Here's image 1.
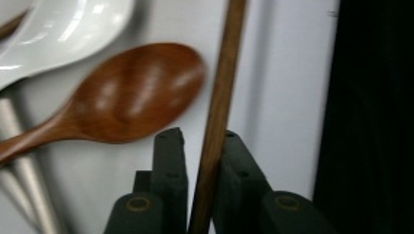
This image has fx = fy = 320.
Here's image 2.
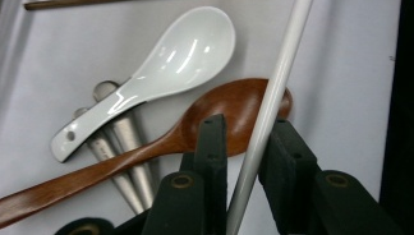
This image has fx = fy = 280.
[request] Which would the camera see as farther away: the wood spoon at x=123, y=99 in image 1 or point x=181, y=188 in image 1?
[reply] the wood spoon at x=123, y=99 in image 1
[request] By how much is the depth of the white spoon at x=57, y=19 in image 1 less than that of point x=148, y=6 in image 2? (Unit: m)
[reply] 0.046 metres
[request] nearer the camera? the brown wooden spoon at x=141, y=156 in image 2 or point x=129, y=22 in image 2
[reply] the brown wooden spoon at x=141, y=156 in image 2
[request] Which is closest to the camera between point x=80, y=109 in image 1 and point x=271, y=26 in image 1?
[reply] point x=80, y=109 in image 1
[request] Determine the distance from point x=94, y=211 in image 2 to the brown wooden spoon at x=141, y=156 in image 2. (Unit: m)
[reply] 0.050 metres
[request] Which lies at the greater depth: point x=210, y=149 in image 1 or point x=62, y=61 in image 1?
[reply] point x=62, y=61 in image 1
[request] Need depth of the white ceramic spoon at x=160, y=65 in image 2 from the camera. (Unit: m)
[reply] 0.169 metres
